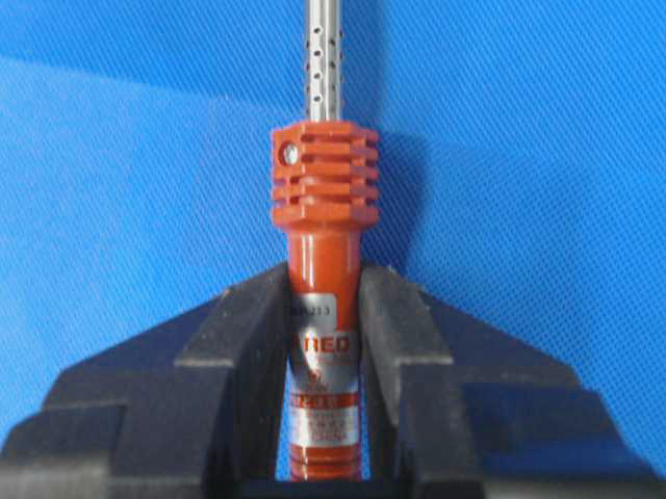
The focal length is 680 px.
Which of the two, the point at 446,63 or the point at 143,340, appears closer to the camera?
the point at 143,340

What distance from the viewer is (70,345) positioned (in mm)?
159

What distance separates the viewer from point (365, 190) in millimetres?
147

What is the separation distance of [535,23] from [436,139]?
3.2 centimetres

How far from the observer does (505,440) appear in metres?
0.071

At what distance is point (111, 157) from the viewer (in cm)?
15.5

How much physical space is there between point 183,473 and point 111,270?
0.324 feet

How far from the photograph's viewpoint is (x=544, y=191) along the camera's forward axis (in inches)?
5.78

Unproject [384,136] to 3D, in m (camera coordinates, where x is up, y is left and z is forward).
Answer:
(0.027, -0.012, 0.150)

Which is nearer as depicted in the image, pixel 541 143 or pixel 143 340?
pixel 143 340

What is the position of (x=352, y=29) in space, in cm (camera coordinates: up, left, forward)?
(5.1, -0.5, 14.9)

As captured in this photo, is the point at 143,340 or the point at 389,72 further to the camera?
the point at 389,72

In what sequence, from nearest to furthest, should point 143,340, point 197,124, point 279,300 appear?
point 143,340
point 279,300
point 197,124

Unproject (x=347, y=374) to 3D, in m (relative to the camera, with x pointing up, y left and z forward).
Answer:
(-0.025, -0.004, 0.147)

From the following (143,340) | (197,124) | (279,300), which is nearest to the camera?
(143,340)

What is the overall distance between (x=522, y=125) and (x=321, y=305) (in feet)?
0.192

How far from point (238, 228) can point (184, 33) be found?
0.149 feet

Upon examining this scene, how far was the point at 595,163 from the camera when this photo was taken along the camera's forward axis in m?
0.145

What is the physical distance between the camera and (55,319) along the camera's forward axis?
0.158 meters

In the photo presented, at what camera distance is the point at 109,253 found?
0.510 feet

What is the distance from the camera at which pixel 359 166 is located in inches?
5.76

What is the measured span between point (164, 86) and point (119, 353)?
0.269 feet

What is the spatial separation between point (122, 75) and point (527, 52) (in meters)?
0.090
